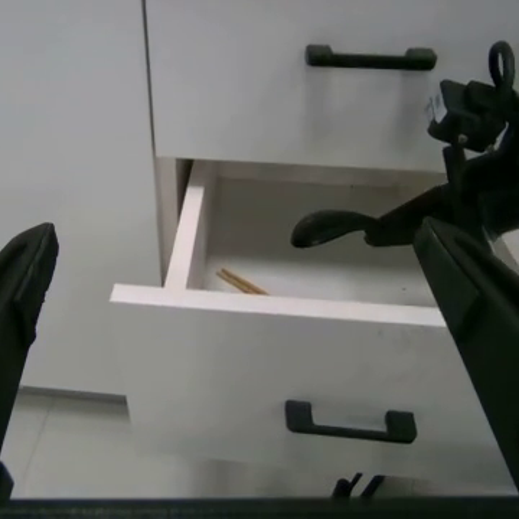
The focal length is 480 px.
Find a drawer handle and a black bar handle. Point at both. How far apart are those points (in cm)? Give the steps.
Drawer handle: pixel (401, 433), depth ≈ 36.9 cm
Black bar handle: pixel (420, 58), depth ≈ 37.2 cm
Offset across the image ≈ 29.1 cm
Depth offset = 37.2 - 36.9 = 0.3 cm
Distance = √(offset across the image² + depth offset²) = √(29.1² + 0.3²) = 29.1 cm
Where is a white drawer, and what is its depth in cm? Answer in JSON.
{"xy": [338, 343], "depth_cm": 33.0}
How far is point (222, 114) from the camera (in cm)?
42.6
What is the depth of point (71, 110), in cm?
43.1
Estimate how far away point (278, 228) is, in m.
0.64
